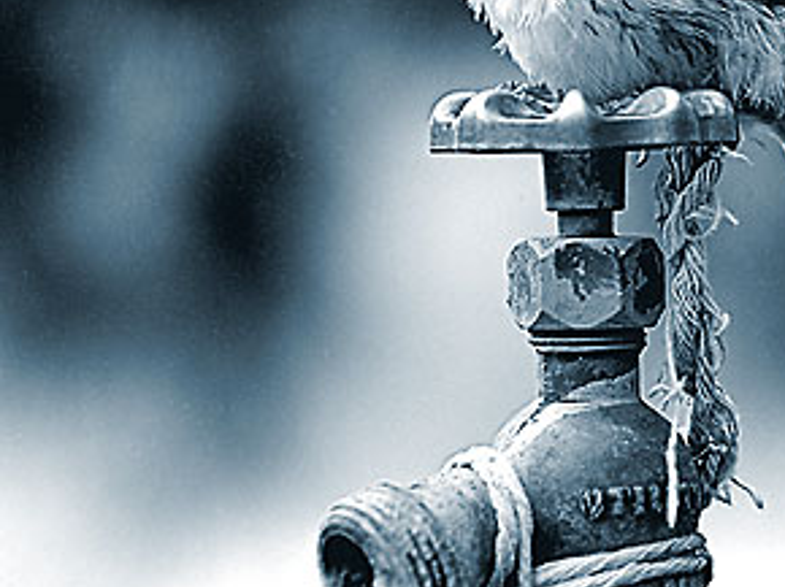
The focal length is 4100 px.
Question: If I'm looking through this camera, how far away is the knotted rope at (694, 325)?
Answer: Its depth is about 78.0 cm.

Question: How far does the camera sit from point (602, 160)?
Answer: Roughly 75.9 cm from the viewpoint.

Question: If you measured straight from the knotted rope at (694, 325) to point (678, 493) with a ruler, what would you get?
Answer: Around 3.7 cm.

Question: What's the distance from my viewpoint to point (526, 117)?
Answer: It's about 75.8 cm away.

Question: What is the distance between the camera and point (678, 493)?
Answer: Looks like 75.9 cm.

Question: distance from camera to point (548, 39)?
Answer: Its depth is about 76.0 cm.

